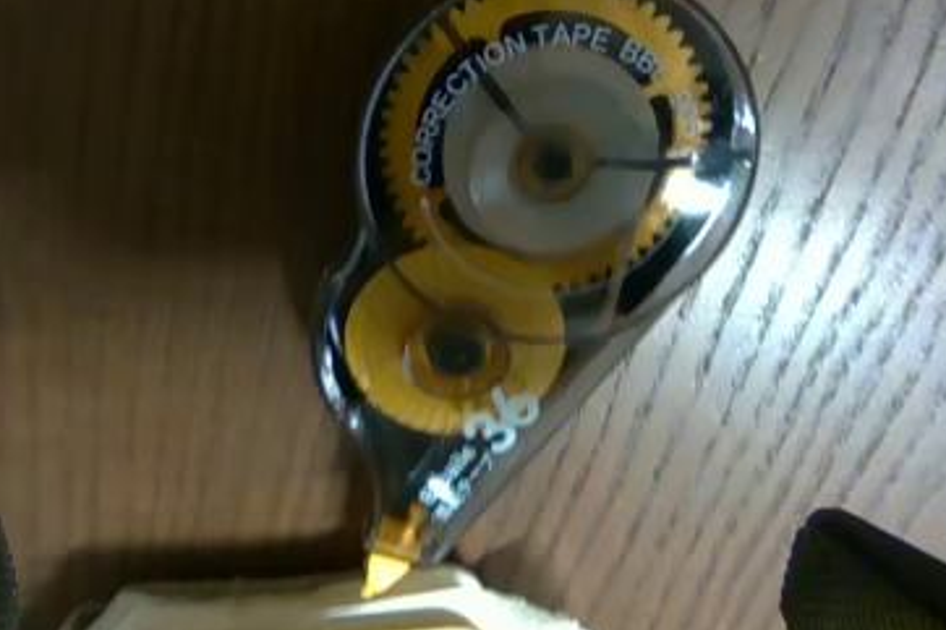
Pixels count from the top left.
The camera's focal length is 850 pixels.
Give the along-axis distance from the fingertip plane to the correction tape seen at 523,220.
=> 2.7 centimetres
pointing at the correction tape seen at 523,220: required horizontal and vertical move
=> 1.6 centimetres right and 3.3 centimetres up
